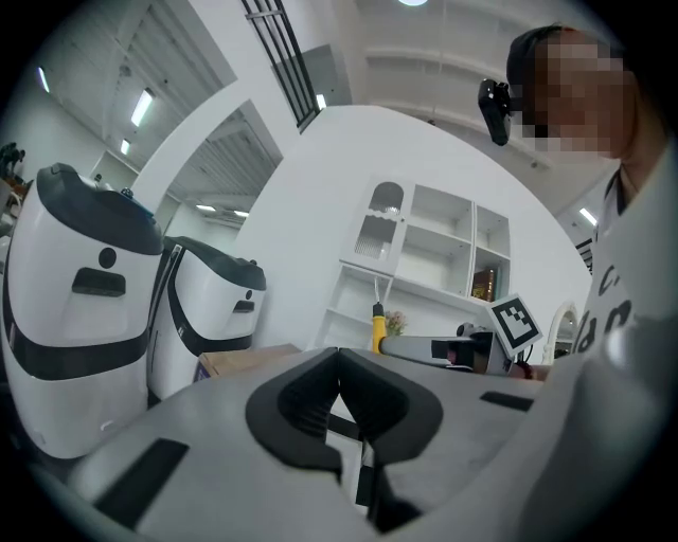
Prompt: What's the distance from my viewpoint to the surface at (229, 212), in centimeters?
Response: 418

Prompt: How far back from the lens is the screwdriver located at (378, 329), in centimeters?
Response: 20

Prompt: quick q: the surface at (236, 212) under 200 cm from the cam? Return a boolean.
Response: false

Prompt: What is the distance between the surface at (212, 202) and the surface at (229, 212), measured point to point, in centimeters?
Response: 61

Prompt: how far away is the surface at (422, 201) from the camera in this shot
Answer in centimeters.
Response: 102

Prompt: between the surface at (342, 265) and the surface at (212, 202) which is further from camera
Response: surface at (212, 202)

